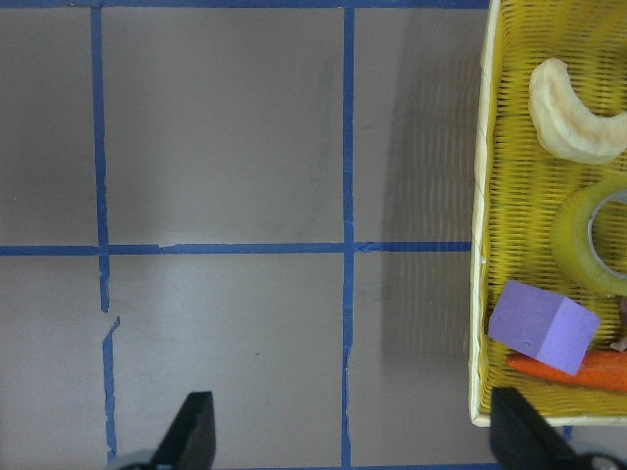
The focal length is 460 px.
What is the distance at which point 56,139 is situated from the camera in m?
0.439

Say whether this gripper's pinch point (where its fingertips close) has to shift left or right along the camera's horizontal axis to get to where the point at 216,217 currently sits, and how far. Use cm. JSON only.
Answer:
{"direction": "left", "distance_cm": 11.0}

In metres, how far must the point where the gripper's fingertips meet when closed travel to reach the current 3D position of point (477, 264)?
0.261

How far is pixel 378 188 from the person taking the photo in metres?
0.451

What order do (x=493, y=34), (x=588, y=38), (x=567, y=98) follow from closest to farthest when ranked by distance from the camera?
(x=493, y=34), (x=567, y=98), (x=588, y=38)

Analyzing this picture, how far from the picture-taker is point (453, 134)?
0.449m

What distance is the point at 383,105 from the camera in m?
0.444

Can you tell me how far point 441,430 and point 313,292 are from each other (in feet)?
0.647

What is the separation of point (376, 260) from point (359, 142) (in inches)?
4.68

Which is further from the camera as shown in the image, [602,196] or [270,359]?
[270,359]

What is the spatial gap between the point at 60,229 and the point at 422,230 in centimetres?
35.9

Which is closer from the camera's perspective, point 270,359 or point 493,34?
point 493,34

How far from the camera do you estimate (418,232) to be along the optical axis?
0.456 metres

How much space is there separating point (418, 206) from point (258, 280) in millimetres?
177

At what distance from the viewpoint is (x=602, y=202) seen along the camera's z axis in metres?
0.404

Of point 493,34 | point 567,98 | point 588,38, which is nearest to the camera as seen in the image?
point 493,34

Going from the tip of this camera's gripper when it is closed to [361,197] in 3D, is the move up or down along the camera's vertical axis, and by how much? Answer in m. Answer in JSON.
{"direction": "up", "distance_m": 0.097}

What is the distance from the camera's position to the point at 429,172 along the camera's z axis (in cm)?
45.1

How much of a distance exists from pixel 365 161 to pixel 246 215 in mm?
130

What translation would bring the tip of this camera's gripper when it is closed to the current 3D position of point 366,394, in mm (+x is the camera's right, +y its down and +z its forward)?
(41, 104, 307)

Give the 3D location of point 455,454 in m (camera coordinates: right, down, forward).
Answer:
(0.147, 0.228, 0.475)

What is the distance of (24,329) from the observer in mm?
454

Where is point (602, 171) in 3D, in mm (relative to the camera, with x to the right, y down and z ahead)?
(287, -65, 451)

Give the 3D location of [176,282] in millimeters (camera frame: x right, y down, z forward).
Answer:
(-137, 46, 454)

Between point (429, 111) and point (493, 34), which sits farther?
point (429, 111)

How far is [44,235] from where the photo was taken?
44.7cm

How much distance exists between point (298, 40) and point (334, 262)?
21.9 centimetres
